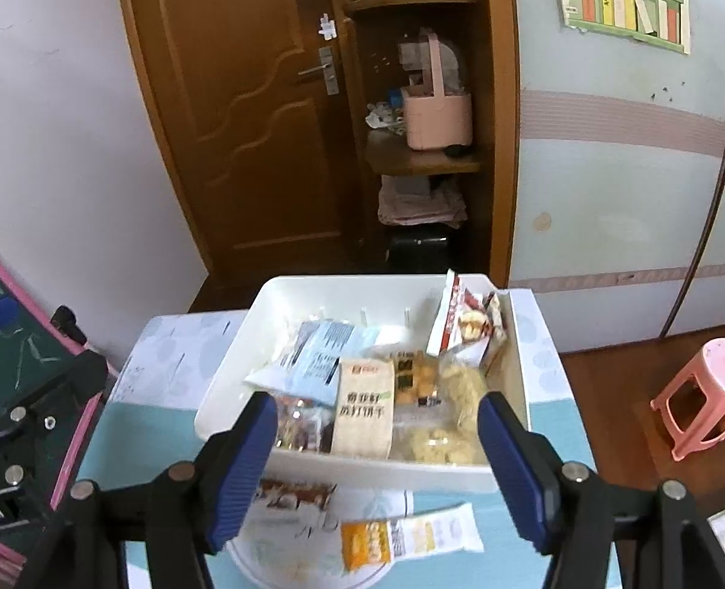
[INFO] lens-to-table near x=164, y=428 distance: 421 millimetres
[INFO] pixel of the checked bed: checked bed not found
